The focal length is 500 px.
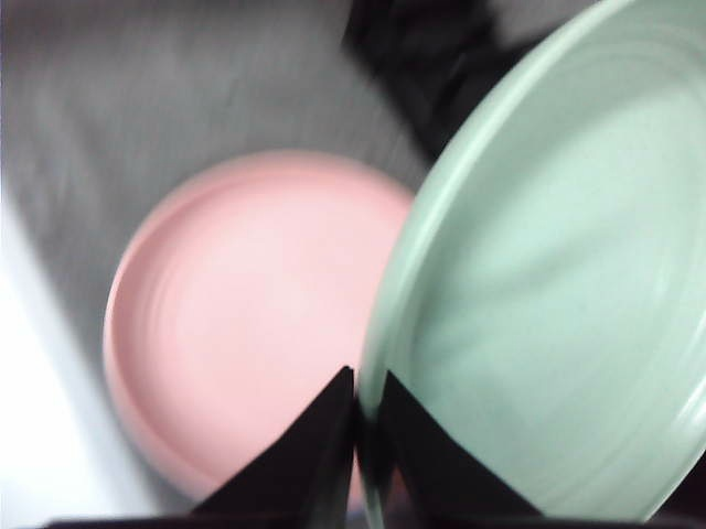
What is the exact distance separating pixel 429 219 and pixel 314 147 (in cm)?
26.6

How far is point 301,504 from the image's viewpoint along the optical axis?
2.70 inches

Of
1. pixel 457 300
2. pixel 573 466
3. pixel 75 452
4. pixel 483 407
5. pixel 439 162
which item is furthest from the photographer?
pixel 75 452

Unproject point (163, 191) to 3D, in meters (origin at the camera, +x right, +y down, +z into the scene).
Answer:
(-0.124, -0.045, 0.314)

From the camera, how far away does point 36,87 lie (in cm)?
31.7

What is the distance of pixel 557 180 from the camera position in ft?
0.453

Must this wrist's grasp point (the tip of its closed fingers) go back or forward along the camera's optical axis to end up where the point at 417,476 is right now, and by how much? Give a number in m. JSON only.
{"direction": "back", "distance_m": 0.049}

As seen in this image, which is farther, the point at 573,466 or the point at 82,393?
the point at 82,393

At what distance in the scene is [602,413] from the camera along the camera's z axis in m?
0.187

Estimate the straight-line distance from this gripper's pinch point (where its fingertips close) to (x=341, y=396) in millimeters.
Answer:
21

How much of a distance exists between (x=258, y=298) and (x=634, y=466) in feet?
0.640

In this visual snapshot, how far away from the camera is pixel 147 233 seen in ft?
0.944

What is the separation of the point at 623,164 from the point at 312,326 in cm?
17.7

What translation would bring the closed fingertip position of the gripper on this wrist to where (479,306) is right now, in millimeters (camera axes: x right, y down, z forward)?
(32, -17, 18)

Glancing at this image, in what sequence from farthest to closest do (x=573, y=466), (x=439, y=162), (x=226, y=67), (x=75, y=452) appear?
(x=226, y=67) → (x=75, y=452) → (x=573, y=466) → (x=439, y=162)

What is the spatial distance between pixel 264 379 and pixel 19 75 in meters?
0.251

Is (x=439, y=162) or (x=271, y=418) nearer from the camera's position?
(x=439, y=162)

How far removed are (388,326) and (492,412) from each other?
8.0cm

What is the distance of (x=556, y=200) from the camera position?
14.1 centimetres

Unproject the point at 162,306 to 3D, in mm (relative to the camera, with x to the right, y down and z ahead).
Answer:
(-113, 25, 283)

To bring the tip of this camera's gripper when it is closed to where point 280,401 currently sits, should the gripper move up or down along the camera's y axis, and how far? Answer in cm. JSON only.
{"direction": "down", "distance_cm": 4.5}

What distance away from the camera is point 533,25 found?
43.7 centimetres

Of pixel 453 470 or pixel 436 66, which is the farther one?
pixel 436 66

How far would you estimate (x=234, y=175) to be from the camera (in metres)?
0.299

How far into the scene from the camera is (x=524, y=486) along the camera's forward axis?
0.175m

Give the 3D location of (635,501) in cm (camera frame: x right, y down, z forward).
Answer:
(10.5, 9.1, 19.0)

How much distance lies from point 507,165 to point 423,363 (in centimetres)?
5.6
